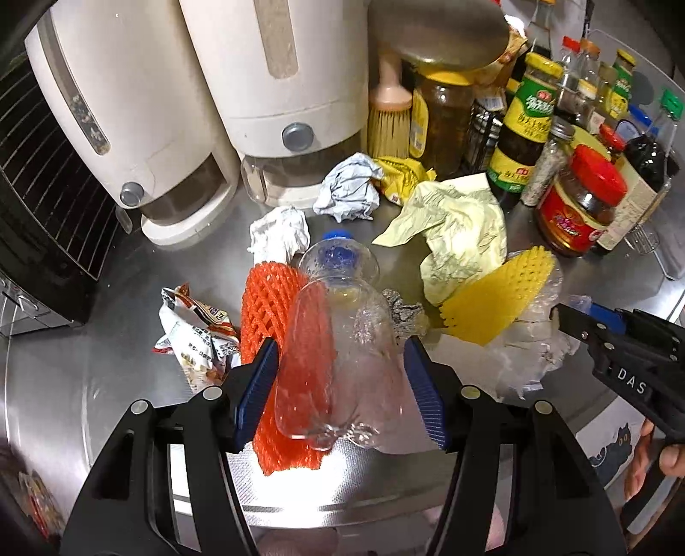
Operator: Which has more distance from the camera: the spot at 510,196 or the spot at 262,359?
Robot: the spot at 510,196
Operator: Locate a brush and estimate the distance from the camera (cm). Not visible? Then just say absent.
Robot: 388,125, 24 cm
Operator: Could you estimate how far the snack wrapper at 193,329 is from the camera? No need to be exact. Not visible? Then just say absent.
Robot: 16 cm
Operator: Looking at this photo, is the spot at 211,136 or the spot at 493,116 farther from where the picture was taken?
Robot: the spot at 211,136
